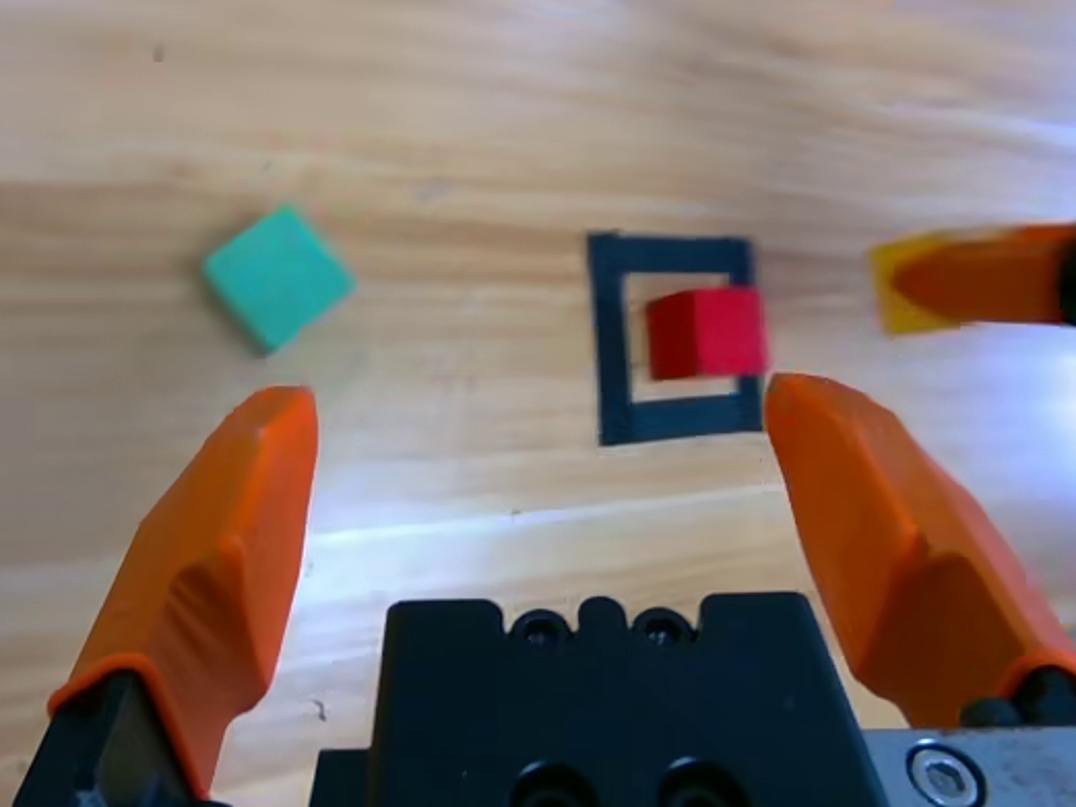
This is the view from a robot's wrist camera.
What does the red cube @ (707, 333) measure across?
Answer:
5.2 centimetres
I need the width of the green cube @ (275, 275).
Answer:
4.1 centimetres
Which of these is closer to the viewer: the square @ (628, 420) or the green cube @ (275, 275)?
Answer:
The green cube
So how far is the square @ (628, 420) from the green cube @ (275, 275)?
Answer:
18.3 centimetres
